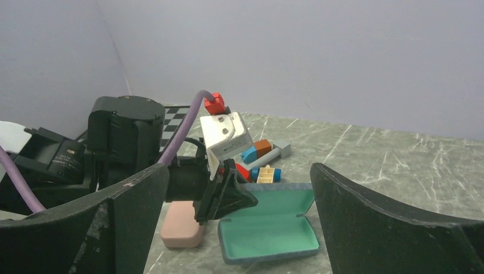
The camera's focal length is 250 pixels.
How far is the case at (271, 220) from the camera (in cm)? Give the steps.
Real size ≈ 15.5 cm
Endpoints: (218, 227), (305, 216)
Apparent size = √((305 − 218)² + (227 − 216)²) = 88 px
Depth = focal length × real size ÷ apparent size = 250 × 15.5 ÷ 88 = 44.0 cm
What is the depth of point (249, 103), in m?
0.79
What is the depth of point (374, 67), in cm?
59.0
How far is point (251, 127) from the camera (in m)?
0.73
